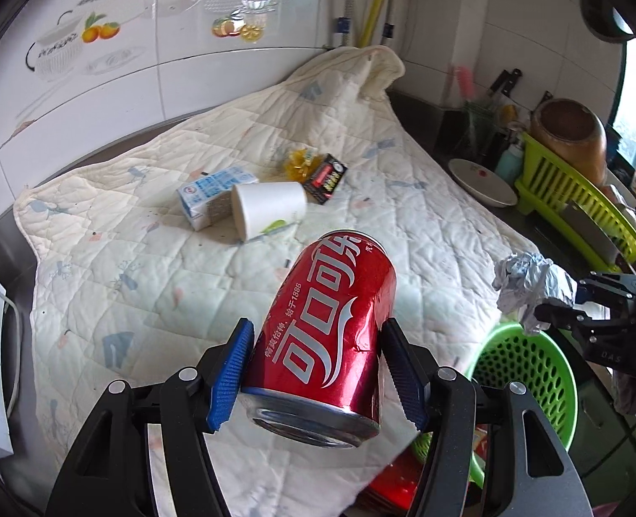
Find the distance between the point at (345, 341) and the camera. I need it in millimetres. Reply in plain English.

From the viewpoint of this photo, the point at (345, 341) is 90 mm away.

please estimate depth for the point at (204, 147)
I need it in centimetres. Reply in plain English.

From the lens, the point at (204, 147) is about 39.8 cm away.

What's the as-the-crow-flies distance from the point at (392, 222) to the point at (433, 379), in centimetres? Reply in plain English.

The actual distance between the point at (392, 222) and the point at (433, 379) is close to 32.2 cm.

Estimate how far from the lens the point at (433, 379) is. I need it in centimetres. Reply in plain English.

The camera is separated from the point at (433, 379) by 7.0 cm.

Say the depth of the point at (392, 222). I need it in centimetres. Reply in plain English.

The camera is separated from the point at (392, 222) by 37.0 cm.

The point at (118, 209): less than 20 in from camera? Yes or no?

yes

